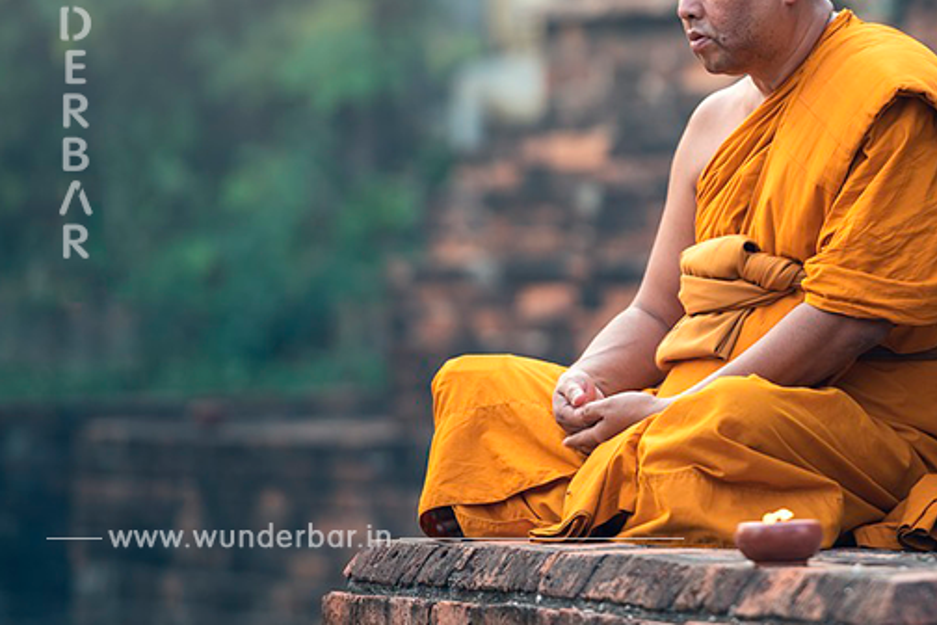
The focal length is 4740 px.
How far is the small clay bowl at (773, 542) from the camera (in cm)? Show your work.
Opposite edges: (733, 542), (823, 542)
Actual size ≈ 12.9 cm
Size in the image = 823 − 733 = 90 px
Distance = focal length × actual size ÷ size in the image = 4740 × 12.9 ÷ 90 = 679.4 cm
